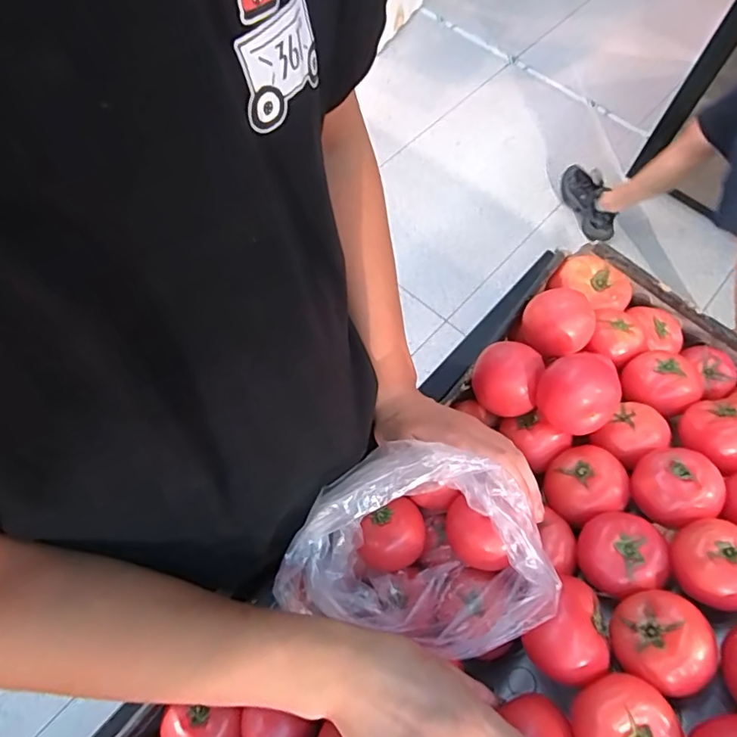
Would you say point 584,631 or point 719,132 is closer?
point 584,631

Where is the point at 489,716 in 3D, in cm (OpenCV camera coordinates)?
(7.4, 21.4, 31.7)

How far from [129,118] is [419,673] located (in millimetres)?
347

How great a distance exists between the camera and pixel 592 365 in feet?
1.559

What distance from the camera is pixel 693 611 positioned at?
0.368 metres

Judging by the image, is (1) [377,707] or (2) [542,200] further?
(2) [542,200]

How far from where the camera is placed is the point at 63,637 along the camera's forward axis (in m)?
0.307

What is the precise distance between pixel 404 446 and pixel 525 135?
1.943m

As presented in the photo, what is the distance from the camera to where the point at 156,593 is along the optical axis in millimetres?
343

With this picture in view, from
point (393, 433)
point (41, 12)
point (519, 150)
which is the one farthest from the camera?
point (519, 150)

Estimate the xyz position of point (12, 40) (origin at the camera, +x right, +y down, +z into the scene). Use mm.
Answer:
(-106, -98, 154)

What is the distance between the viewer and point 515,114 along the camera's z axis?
6.627ft

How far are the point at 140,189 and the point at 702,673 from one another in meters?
0.449

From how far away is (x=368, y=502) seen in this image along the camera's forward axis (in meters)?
0.373

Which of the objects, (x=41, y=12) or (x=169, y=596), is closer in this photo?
(x=41, y=12)

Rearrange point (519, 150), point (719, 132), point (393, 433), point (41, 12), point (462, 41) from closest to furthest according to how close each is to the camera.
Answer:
1. point (41, 12)
2. point (393, 433)
3. point (719, 132)
4. point (519, 150)
5. point (462, 41)

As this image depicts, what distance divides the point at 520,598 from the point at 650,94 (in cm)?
235.0

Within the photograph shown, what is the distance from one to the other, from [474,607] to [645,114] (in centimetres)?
220.6

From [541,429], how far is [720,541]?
0.165 m

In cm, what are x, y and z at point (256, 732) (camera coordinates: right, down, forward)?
(-8.8, 28.8, 40.9)

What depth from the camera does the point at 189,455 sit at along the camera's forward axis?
0.281 m

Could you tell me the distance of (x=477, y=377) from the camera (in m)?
0.527

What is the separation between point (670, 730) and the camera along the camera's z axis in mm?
336
